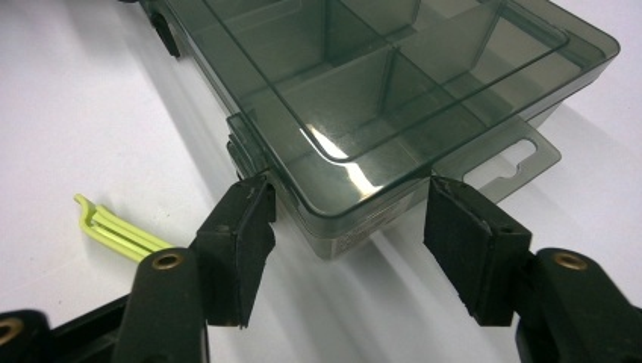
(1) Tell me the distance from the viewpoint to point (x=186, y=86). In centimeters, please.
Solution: 17.5 centimeters
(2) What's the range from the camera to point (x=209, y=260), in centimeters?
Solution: 6.6 centimeters
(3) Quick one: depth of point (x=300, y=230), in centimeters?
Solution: 13.2 centimeters
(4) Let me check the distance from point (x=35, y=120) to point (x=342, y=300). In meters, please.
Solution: 0.174 meters
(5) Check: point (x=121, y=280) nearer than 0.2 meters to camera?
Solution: yes
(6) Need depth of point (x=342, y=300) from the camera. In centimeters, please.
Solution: 11.9 centimeters
